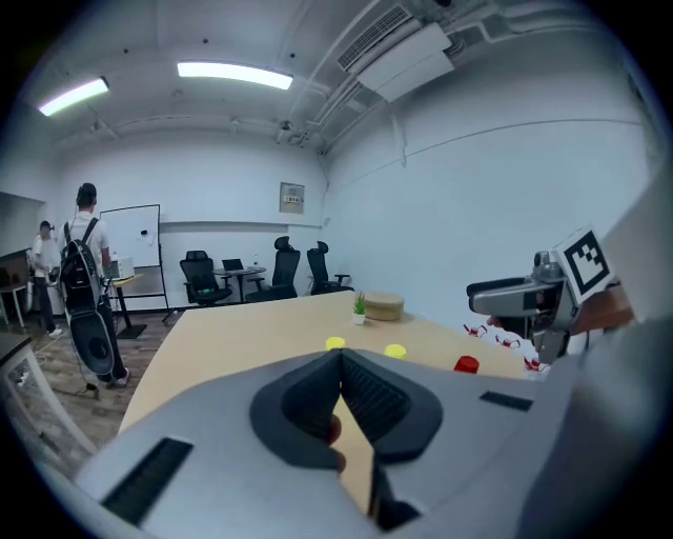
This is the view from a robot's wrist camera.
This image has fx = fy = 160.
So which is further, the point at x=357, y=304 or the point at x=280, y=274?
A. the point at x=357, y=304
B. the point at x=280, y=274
B.
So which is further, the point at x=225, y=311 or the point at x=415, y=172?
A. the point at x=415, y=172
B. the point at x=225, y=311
A.
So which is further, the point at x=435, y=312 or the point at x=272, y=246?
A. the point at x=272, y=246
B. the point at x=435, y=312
A.
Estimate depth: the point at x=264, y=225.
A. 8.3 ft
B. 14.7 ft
A.
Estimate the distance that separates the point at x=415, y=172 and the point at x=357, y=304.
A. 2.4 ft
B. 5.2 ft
B.
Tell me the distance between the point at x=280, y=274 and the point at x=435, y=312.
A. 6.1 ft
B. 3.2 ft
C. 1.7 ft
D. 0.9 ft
A.
